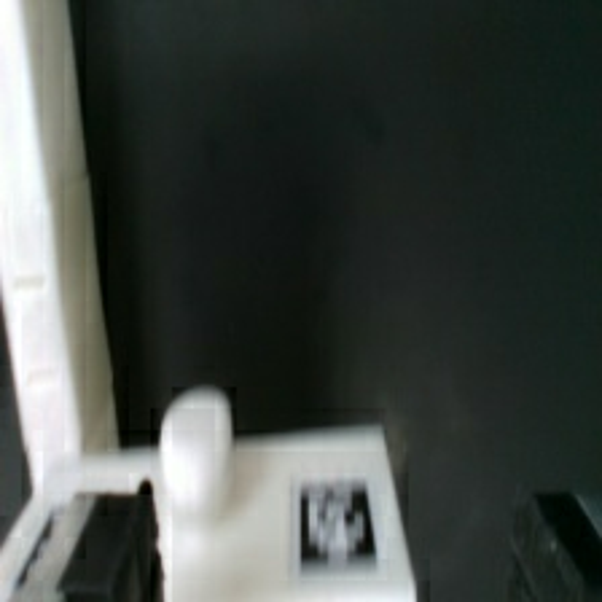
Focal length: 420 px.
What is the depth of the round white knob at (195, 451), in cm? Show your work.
Physical size ≈ 1.8 cm
Endpoints: (159, 451), (229, 451)
Size in the image = 229 - 159 = 70 px
Depth = focal length × physical size / size in the image = 420 × 1.8 / 70 = 10.8 cm
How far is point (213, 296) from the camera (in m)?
0.182
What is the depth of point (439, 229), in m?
0.178
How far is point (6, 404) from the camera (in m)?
0.190
